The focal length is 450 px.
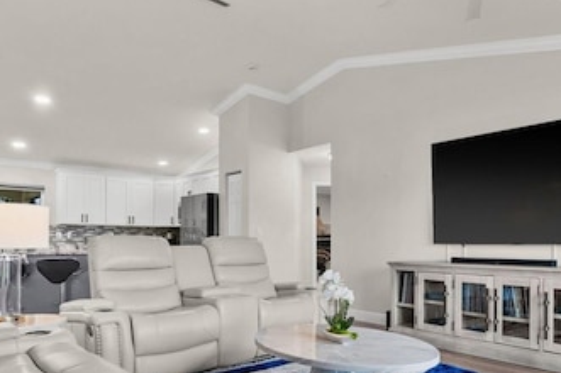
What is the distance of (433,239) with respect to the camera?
418 centimetres

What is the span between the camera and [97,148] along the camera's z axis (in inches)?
324

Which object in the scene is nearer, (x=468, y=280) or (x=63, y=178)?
(x=468, y=280)

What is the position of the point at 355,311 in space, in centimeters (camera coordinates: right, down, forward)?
(84, 140, 487)

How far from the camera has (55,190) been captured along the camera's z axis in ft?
30.6

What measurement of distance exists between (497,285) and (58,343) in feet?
9.41

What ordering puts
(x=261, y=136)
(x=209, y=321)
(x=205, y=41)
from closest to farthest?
(x=209, y=321) < (x=205, y=41) < (x=261, y=136)

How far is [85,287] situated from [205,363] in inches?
135

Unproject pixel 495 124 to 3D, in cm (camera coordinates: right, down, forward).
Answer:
(196, -57, 387)

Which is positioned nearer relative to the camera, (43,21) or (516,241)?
(516,241)

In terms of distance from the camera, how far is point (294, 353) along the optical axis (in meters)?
2.03

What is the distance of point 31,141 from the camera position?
8.00 meters

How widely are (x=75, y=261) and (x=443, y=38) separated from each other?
441cm

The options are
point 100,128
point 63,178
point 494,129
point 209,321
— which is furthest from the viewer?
point 63,178

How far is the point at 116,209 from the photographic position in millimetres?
9592

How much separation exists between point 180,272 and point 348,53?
108 inches

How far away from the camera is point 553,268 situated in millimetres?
2875

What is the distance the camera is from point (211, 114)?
22.5 feet

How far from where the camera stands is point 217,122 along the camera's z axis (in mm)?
7222

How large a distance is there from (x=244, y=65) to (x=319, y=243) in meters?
3.91

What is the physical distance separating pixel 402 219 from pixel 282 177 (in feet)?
6.61

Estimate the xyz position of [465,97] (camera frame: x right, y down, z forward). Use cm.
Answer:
(176, -85, 414)

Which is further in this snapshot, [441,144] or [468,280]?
[441,144]
